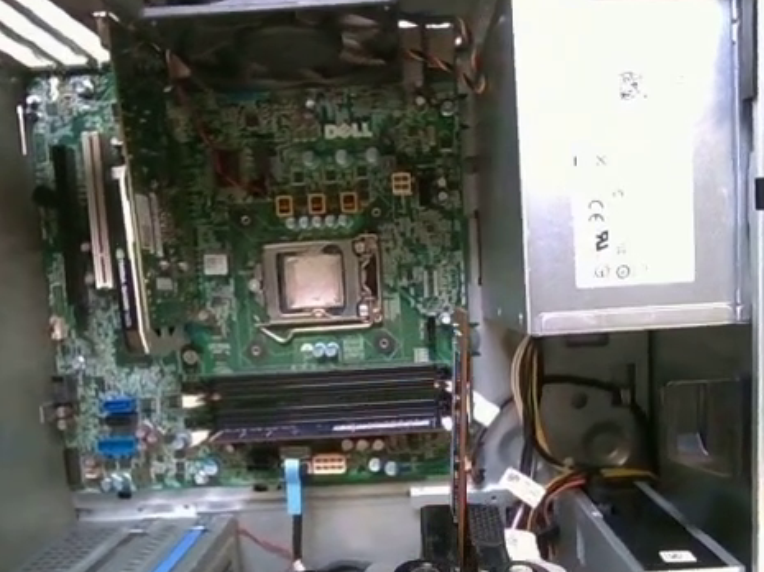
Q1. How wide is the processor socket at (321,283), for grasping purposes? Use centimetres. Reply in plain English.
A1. 6.6 centimetres, roughly.

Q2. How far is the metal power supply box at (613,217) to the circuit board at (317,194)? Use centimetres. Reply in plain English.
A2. Estimated: 18.7 centimetres.

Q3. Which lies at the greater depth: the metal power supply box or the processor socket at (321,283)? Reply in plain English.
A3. The processor socket, by depth.

